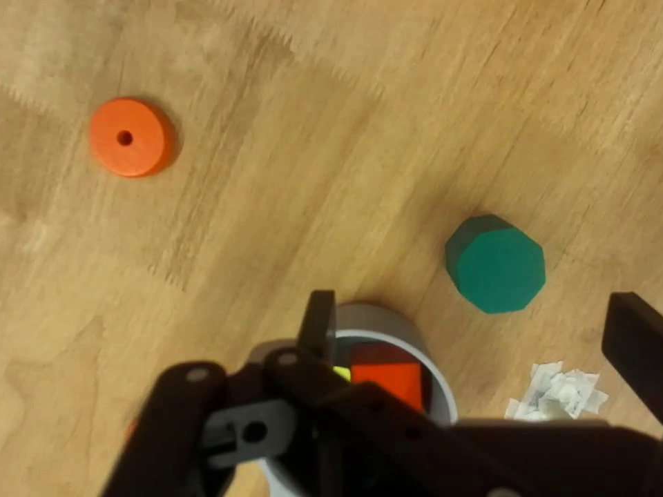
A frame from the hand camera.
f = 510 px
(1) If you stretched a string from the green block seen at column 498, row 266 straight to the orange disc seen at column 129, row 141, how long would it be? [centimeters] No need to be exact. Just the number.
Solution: 18
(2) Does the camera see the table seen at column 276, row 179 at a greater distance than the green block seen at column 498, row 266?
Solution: yes
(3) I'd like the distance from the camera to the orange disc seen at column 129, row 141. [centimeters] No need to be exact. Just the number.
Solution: 25
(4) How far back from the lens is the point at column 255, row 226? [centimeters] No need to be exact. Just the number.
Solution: 26
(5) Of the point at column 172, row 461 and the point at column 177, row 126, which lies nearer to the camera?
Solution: point at column 172, row 461
